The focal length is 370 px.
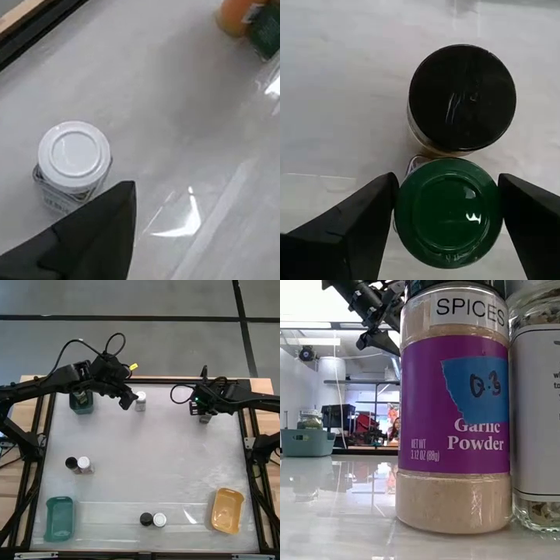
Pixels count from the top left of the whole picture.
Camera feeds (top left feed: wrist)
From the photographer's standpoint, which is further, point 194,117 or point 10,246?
point 194,117

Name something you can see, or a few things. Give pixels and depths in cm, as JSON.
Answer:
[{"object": "white-lidded jar", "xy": [73, 161], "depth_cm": 24.0}]

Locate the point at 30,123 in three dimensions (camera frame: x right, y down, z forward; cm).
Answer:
(-9.9, -1.5, 35.9)

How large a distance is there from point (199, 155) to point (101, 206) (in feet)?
0.97

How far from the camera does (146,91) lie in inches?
15.48

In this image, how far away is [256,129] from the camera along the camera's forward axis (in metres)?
0.40

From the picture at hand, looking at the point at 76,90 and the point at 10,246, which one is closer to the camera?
the point at 10,246

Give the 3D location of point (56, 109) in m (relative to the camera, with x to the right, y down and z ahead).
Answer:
(-0.078, -0.029, 0.368)

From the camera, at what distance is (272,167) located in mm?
385

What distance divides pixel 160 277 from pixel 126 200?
0.842 feet

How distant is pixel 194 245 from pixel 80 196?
0.14 meters

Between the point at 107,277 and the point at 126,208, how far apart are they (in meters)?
0.02

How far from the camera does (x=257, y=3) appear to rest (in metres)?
0.39

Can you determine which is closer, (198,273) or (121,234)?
(121,234)

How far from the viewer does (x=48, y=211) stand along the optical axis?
0.33m

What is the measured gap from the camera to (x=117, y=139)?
1.206 ft

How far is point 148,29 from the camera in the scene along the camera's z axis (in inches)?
16.70

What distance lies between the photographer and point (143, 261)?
0.33 m
